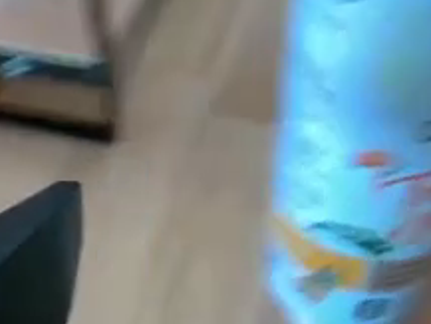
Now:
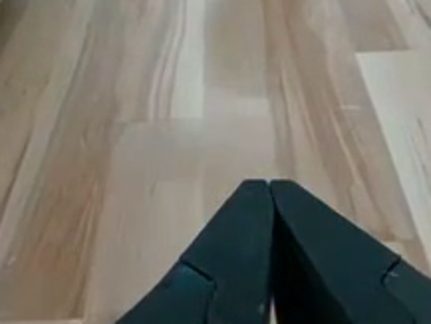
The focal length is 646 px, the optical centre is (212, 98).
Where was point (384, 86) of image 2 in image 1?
out of view
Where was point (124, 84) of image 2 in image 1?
out of view
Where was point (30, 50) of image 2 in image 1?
out of view
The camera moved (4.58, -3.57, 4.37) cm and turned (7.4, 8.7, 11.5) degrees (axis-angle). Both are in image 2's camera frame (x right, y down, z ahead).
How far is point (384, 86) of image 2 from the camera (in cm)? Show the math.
Match in image 1: out of view, so can't triangulate
Depth ≈ 34.8 cm
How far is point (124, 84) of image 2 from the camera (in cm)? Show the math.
Match in image 1: out of view, so can't triangulate
Depth ≈ 36.4 cm
